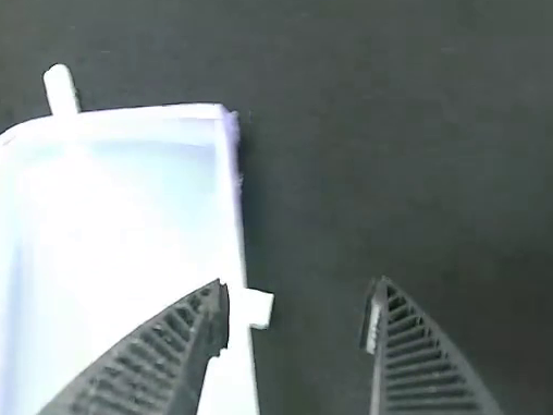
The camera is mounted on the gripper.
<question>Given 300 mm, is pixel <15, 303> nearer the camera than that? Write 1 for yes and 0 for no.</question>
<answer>1</answer>
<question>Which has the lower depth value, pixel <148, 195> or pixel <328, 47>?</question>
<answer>pixel <148, 195></answer>
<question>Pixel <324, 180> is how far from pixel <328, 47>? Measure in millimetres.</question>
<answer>83 mm</answer>
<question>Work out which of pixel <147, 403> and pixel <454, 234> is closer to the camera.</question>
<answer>pixel <147, 403></answer>
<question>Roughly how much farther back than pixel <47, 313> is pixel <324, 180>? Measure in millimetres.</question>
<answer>45 mm</answer>
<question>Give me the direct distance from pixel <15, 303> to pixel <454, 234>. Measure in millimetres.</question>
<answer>225 mm</answer>
